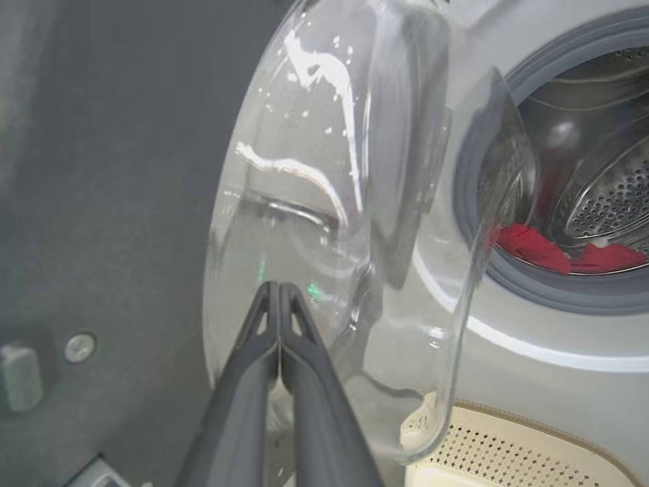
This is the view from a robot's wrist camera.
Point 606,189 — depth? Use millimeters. That's 627 millimeters.
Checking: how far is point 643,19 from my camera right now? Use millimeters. It's 303 millimeters away.
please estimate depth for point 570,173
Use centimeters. Its depth is about 64.1 centimeters.
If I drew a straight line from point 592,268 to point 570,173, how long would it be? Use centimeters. 25.8 centimeters or so.
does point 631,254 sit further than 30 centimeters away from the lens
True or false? true
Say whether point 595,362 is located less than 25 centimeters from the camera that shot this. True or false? false
